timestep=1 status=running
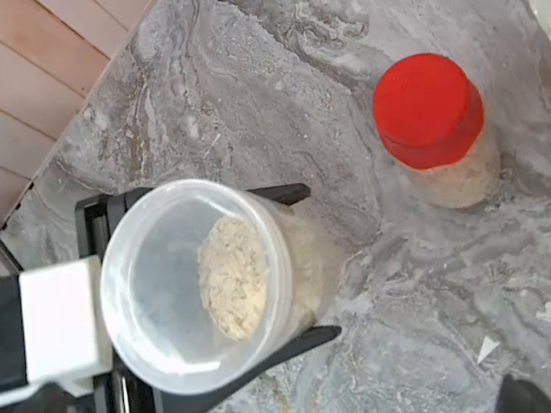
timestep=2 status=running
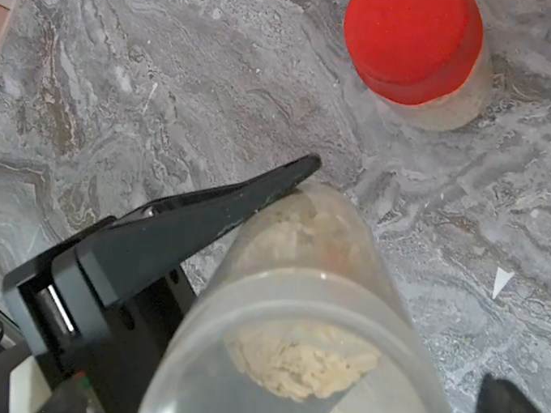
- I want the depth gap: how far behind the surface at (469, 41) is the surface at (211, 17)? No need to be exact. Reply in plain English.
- The extra depth of the surface at (211, 17) over the surface at (469, 41) is 214 mm.
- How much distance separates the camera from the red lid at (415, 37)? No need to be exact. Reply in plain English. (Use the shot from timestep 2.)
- By my estimate, the red lid at (415, 37) is 263 mm from the camera.
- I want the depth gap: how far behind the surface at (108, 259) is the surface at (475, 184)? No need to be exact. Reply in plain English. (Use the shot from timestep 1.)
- The range offset of the surface at (475, 184) beyond the surface at (108, 259) is 232 mm.
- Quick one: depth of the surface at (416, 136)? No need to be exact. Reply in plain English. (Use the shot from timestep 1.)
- The surface at (416, 136) is at a depth of 345 mm.
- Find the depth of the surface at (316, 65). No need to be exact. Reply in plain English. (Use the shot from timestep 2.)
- The camera depth at the surface at (316, 65) is 428 mm.
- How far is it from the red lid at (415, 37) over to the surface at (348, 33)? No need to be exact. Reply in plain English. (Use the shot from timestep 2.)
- The direct distance between the red lid at (415, 37) and the surface at (348, 33) works out to 36 mm.
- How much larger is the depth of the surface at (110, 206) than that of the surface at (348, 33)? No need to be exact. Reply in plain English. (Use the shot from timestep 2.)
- From the viewpoint, the surface at (110, 206) is farther than the surface at (348, 33) by approximately 232 mm.
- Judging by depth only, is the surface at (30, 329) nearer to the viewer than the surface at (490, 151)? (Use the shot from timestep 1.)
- Yes
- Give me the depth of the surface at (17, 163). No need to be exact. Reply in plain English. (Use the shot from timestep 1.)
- The surface at (17, 163) has a depth from the camera of 778 mm.
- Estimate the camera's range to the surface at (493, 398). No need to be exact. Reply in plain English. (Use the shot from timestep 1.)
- The distance from the camera to the surface at (493, 398) is 407 mm.
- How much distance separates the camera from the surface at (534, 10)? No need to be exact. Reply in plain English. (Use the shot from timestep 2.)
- The picture puts the surface at (534, 10) at a depth of 359 mm.
